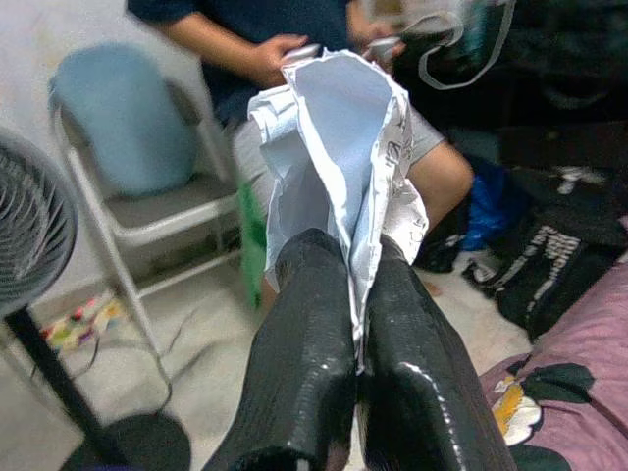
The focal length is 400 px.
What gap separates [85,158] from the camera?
3.800 ft

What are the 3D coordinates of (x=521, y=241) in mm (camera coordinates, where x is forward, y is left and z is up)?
(1038, -541, -26)

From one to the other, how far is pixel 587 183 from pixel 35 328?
1.17 meters

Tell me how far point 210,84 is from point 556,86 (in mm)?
787

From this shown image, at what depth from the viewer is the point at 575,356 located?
19.60 inches

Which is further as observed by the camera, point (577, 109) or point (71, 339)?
point (71, 339)

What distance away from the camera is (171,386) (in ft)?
3.36

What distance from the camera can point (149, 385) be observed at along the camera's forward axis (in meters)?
1.03

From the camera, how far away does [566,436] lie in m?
0.41

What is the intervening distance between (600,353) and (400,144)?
1.798 ft

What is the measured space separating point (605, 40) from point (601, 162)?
0.26 m

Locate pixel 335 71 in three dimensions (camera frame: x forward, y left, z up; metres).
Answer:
(0.098, -0.005, 0.039)

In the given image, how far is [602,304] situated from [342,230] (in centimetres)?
66.4

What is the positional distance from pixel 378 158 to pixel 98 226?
1.12 metres

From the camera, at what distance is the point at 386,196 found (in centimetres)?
8.0

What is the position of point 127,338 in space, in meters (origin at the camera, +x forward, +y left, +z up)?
(1.188, 0.556, -0.316)

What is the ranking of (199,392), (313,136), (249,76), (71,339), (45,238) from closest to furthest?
(313,136) < (45,238) < (249,76) < (199,392) < (71,339)

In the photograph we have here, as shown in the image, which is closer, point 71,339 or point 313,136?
point 313,136

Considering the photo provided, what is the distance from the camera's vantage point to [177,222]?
1.07 meters

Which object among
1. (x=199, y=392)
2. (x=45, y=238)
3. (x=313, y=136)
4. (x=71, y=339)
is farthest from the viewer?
(x=71, y=339)

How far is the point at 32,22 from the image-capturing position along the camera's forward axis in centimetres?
104.8

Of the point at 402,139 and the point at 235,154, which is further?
the point at 235,154

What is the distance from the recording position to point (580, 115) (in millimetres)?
911
